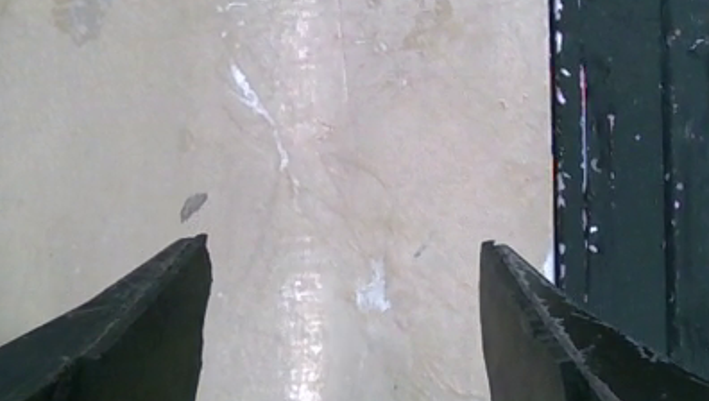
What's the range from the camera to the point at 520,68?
~29.2 cm

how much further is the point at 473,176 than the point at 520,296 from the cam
~18.7 cm

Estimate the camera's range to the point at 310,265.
~30.6 cm

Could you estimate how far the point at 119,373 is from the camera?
~9.6 cm

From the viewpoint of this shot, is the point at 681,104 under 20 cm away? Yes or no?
no

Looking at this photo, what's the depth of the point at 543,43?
~29.1 cm

